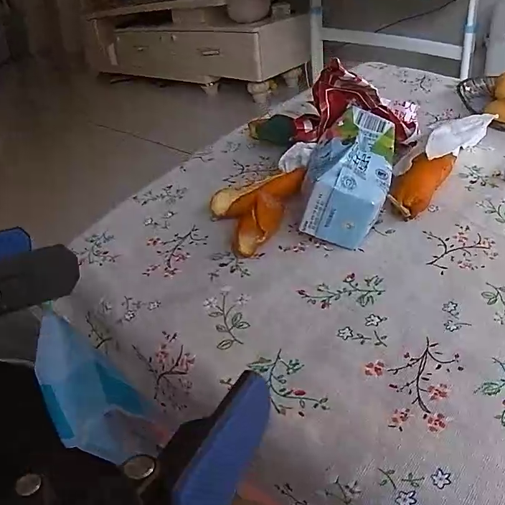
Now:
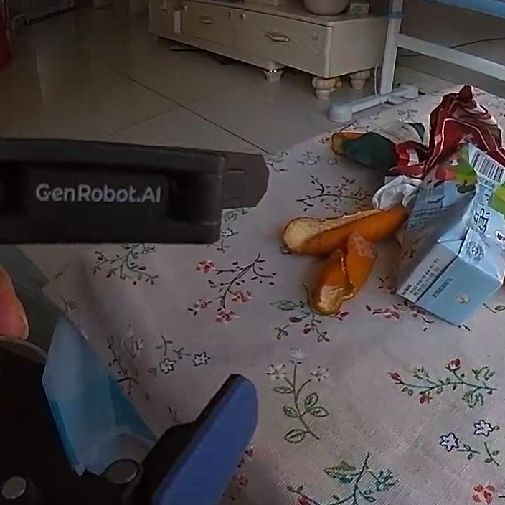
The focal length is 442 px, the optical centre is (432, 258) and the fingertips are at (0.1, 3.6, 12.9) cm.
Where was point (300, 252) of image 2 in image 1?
[225, 216]
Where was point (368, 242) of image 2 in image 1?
[275, 197]
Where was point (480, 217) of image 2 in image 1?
[361, 161]
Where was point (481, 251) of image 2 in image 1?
[354, 182]
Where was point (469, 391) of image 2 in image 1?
[362, 295]
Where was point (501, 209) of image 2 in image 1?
[382, 153]
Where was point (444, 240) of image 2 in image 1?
[322, 178]
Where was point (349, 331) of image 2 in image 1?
[265, 266]
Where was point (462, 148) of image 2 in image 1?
[347, 111]
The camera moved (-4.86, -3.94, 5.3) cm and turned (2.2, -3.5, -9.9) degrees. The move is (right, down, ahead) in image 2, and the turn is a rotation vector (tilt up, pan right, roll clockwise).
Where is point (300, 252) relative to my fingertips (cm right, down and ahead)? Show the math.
Match in image 1: (225, 216)
Lens distortion: too large to triangulate
Depth by eye ≈ 25.5 cm
Right of the camera ≈ -7.8 cm
Down from the camera ≈ -0.4 cm
Offset = (right, down, depth) - fingertips = (-7.8, -0.4, 25.5) - (0.1, 3.6, 12.9) = (-7.9, -4.0, 12.6) cm
Would closing now pinch that exact spot? no
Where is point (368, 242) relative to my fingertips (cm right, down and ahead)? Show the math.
Match in image 1: (275, 197)
Lens distortion: too large to triangulate
Depth by eye ≈ 25.5 cm
Right of the camera = (x - centre x) · depth / focal length = (368 - 432) · 25.5 / 442 = -3.7 cm
Down from the camera = (y - centre y) · depth / focal length = (242 - 258) · 25.5 / 442 = -0.9 cm
Offset = (right, down, depth) - fingertips = (-3.7, -0.9, 25.5) - (0.1, 3.6, 12.9) = (-3.8, -4.5, 12.6) cm
Would closing now pinch that exact spot? no
